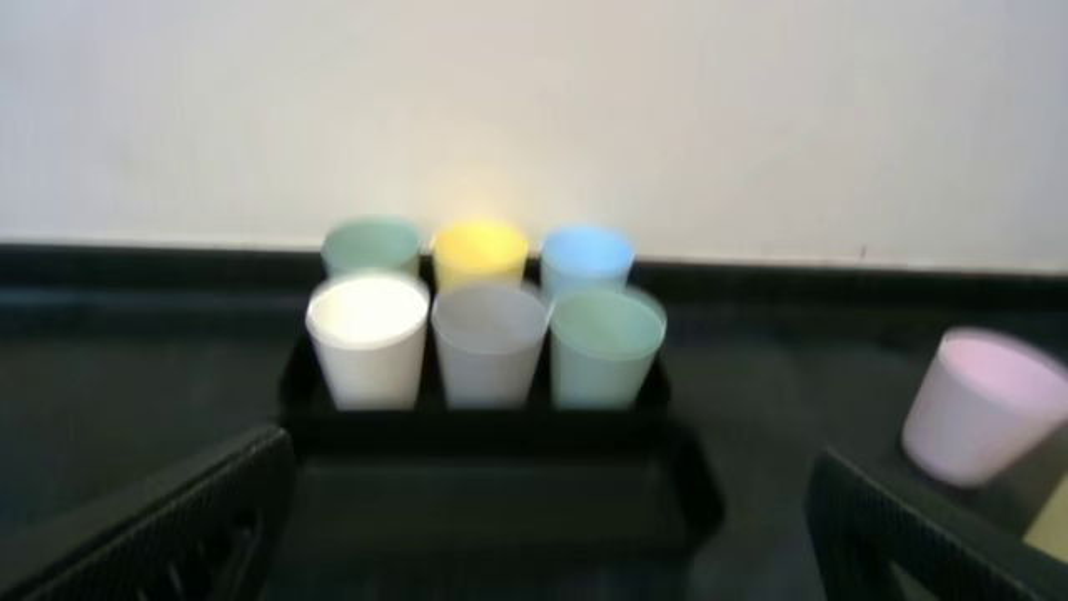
Hey, how wide's the green cup at (606, 323) in cm?
Answer: 6 cm
Planning a pinch grasp on the white cup at (369, 308): how wide is it in cm?
Answer: 6 cm
Given the white cup at (369, 308) and the yellow cup at (479, 247), return the one closer to the camera.
Answer: the white cup
Along the viewing direction, how far away is the green cup at (606, 323) in cm?
Answer: 38 cm
